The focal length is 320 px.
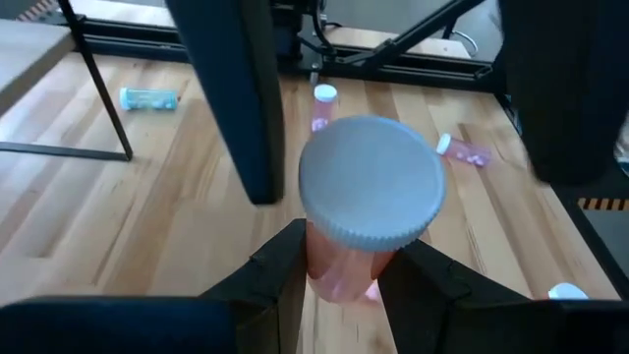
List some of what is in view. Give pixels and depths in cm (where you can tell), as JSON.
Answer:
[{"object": "pale cap", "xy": [371, 182], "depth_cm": 6.2}, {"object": "salmon-red bottle", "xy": [343, 265]}]

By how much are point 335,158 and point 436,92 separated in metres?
0.52

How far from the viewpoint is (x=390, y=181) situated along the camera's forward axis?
0.204ft

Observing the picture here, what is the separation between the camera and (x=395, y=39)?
48.3 centimetres

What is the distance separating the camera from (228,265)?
0.962ft

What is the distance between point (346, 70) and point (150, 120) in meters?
0.30

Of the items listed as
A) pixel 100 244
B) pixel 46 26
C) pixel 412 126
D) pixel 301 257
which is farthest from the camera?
pixel 412 126

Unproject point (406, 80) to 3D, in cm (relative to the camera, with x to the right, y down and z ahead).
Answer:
(14.7, -16.3, 52.1)

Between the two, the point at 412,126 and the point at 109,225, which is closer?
the point at 109,225

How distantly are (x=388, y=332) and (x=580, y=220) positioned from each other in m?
0.28

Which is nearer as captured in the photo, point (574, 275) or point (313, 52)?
point (574, 275)

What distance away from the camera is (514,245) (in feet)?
1.12

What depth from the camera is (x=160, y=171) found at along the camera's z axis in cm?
35.5

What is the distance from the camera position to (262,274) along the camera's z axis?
67 millimetres

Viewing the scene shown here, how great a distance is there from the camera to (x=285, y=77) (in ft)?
1.65

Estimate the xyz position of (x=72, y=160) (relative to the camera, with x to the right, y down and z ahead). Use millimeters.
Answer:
(-272, -21, 350)

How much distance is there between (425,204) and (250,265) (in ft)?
0.13

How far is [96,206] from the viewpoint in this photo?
12.45 inches
